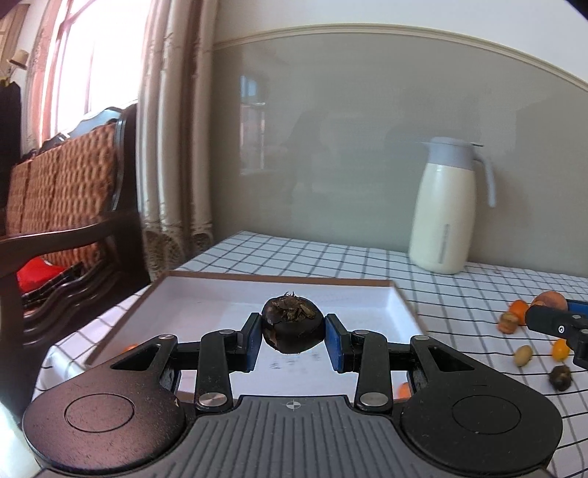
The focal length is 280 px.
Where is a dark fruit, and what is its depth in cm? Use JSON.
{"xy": [293, 324], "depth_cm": 14.0}
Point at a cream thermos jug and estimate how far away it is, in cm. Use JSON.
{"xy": [445, 201], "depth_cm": 46.0}
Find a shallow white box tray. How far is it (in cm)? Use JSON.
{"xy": [188, 306], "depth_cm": 37.0}
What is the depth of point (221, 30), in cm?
59.2
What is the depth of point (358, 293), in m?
0.374
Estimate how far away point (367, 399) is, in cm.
6.1
